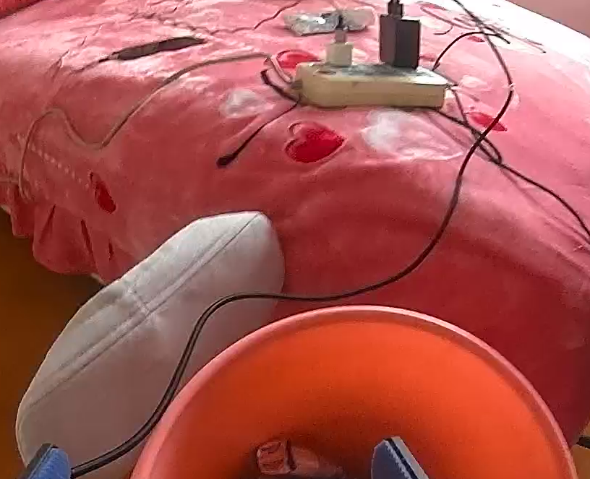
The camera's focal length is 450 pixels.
Q1. please estimate depth for the spot at pixel [526, 265]
In millimeters, please. Leave out the unit.
A1. 305

Q2. Does the spot at pixel [404, 415] lie beyond 400 mm of the camera? Return a boolean.
A2. false

Q3. From this vantage point, how far off is the spot at pixel [579, 285]? In millimeters, please. Leave out the unit.
A3. 296

Q4. Does the camera see the spot at pixel [100, 183] at a greater distance than the spot at pixel [231, 170]? Return a boolean.
A4. true

